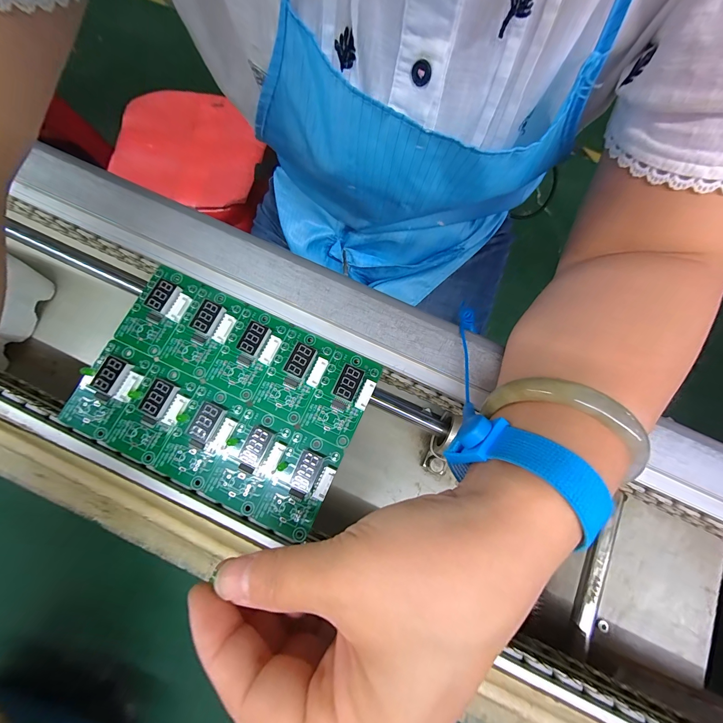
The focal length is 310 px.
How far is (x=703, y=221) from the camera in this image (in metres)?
0.17

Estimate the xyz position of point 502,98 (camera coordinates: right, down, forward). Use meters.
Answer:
(0.079, -0.146, 0.171)

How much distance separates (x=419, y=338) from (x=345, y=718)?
175mm

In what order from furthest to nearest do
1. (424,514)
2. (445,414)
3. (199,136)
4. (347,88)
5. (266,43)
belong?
1. (199,136)
2. (445,414)
3. (266,43)
4. (347,88)
5. (424,514)

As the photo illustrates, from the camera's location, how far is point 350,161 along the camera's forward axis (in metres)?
0.19

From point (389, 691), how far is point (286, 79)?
275 millimetres

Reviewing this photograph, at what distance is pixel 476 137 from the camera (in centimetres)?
18.9

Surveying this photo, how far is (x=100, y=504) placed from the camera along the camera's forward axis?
0.18 meters

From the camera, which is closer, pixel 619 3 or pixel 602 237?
pixel 619 3

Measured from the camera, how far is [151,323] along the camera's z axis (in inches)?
8.60

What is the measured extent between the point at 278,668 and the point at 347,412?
127 mm

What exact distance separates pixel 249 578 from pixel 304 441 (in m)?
0.09

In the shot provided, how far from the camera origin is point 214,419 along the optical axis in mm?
199

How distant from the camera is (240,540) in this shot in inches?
7.13

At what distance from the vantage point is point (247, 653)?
0.349ft

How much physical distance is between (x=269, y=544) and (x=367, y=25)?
292mm

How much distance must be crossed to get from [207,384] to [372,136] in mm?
183

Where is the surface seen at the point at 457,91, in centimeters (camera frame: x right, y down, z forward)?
(5.5, -15.5, 17.6)

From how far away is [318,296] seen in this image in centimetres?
21.4

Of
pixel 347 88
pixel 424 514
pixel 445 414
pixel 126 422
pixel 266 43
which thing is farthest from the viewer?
pixel 445 414

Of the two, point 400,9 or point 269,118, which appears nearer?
point 400,9

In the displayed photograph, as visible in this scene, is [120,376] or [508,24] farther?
[120,376]

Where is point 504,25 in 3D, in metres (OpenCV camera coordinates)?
(0.069, -0.162, 0.147)
